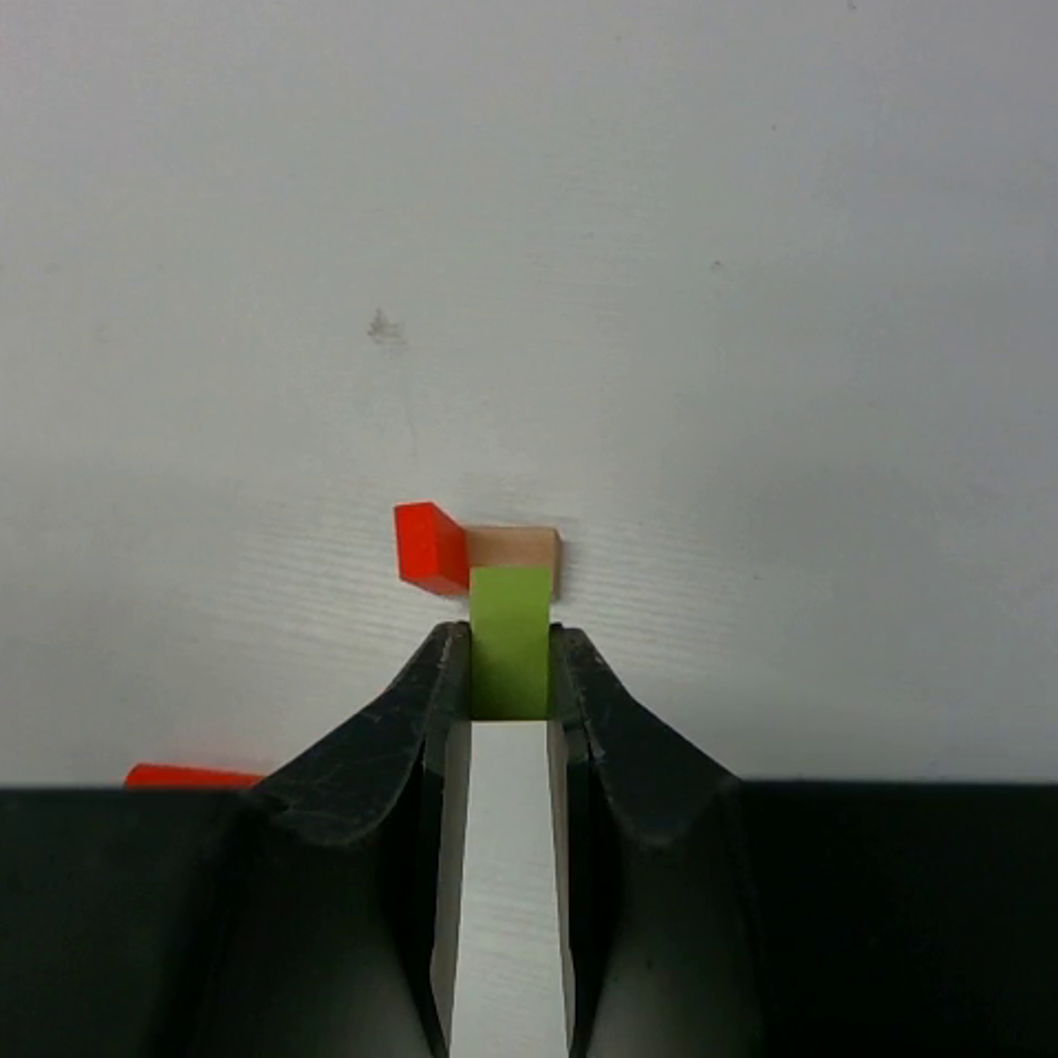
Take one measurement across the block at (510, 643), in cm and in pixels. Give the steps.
Real size ≈ 2.5 cm
Edge pixels: (510, 567), (510, 719)
Apparent size = 719 - 567 = 152 px
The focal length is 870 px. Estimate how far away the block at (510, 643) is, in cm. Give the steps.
Distance from the camera = focal length * real size / apparent size = 870 * 2.5 / 152 = 14.3 cm
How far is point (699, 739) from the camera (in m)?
0.322
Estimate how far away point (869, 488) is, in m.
0.329
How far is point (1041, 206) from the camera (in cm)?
33.8
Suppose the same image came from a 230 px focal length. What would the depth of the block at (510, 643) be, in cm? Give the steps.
Distance from the camera = focal length * real size / apparent size = 230 * 2.5 / 152 = 3.8 cm
